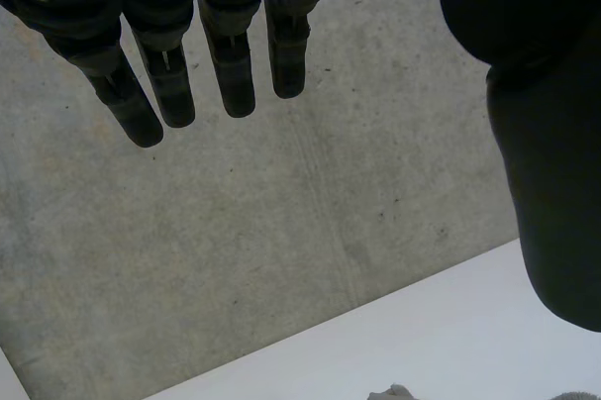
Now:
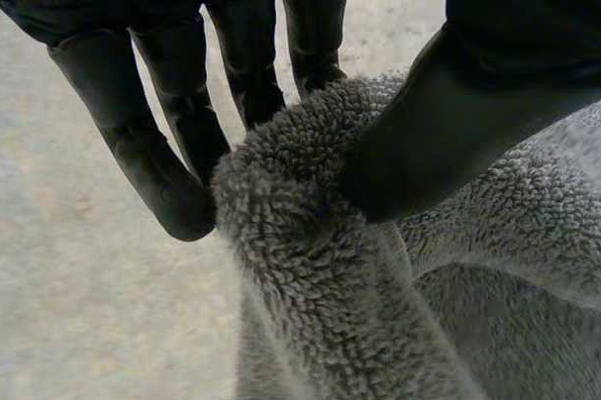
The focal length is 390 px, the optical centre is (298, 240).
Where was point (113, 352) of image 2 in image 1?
[181, 288]
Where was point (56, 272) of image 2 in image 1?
[122, 208]
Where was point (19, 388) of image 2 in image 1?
[97, 319]
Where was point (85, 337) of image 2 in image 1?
[154, 272]
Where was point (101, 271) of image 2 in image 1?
[165, 207]
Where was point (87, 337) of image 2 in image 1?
[156, 272]
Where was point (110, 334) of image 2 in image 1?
[177, 270]
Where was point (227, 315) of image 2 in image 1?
[290, 253]
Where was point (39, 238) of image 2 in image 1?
[101, 173]
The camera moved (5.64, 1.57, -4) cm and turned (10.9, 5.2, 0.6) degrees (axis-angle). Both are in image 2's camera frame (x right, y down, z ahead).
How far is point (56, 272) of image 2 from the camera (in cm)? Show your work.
Same point in image 1: (122, 208)
Lens distortion: small
Corrected for the turn = (122, 208) rotated by (-10.9, -5.2, -0.6) degrees = (77, 285)
Shift in x = 77 - 56 = 21 px
Pixels from centre = 77 - 298 = -221 px
Depth = (focal length * move right - pixels from centre * move ahead) / shift = (390 * 5.64 - (-221) * (-4)) / 21 = (2199.6 - 884) / 21 = 1315.6 / 21 = 62.6 cm
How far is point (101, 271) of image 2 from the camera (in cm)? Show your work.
Same point in image 1: (165, 207)
Lens distortion: small
Corrected for the turn = (165, 207) rotated by (-10.9, -5.2, -0.6) degrees = (124, 283)
Shift in x = 124 - 101 = 23 px
Pixels from centre = 124 - 298 = -174 px
Depth = (focal length * move right - pixels from centre * move ahead) / shift = (390 * 5.64 - (-174) * (-4)) / 23 = (2199.6 - 696) / 23 = 1503.6 / 23 = 65.4 cm
